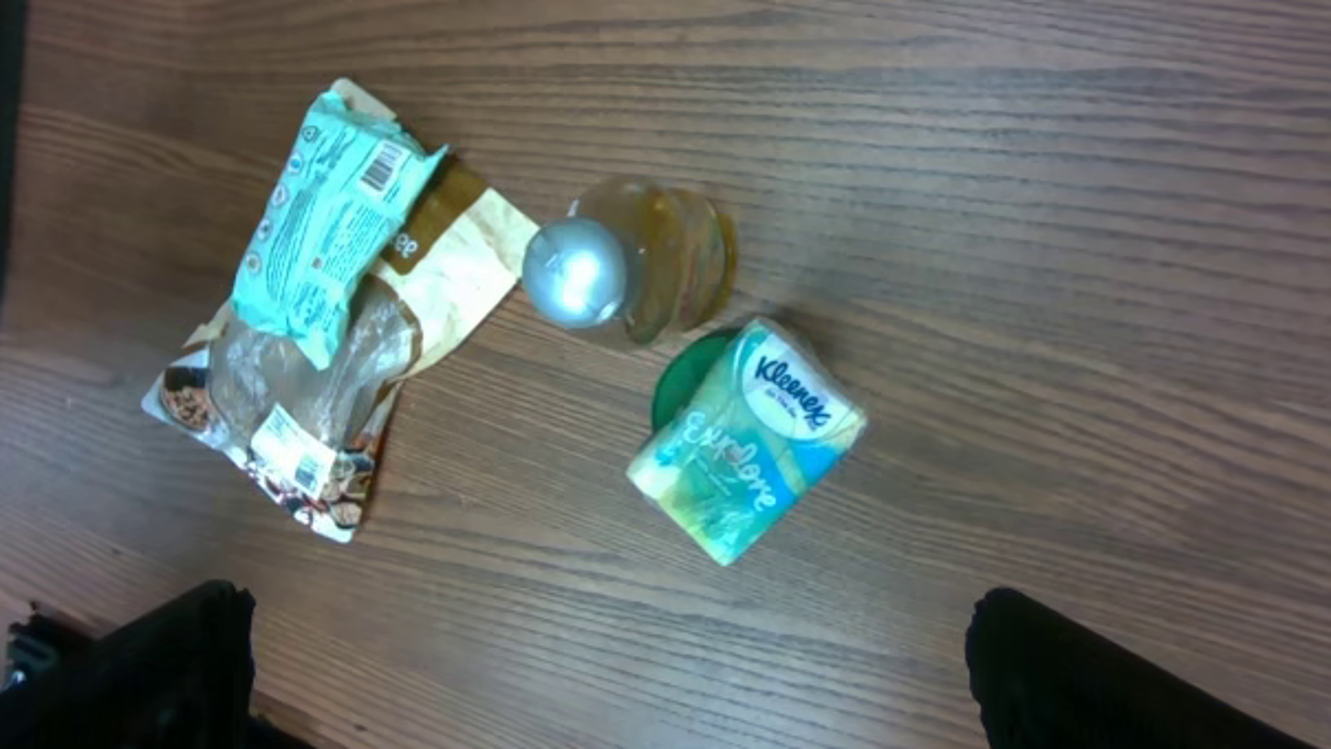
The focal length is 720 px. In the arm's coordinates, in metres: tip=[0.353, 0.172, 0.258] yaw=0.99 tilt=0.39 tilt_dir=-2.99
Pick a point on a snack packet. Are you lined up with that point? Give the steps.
Snack packet: pixel (294, 417)
Going straight down, the gripper lands at: (752, 401)
Error right in the image ≈ -0.258 m
Error up in the image ≈ -0.039 m
Image right, in the arm's axes = (cos(yaw), sin(yaw)) = (cos(0.99), sin(0.99)) = (0.549, 0.836)
Image up, in the arm's axes = (-sin(yaw), cos(yaw)) = (-0.836, 0.549)
Move = error right × image right + error up × image up = -0.258 × (0.549, 0.836) + (-0.039) × (-0.836, 0.549) = (-0.109, -0.237) m
New position = tip + move = (0.353, 0.172) + (-0.109, -0.237) = (0.244, -0.065) m
Length of the move = √((-0.109)² + (-0.237)²) = 0.261 m
Lined up (within 0.02 m)? 0.261 ≥ 0.02, so no
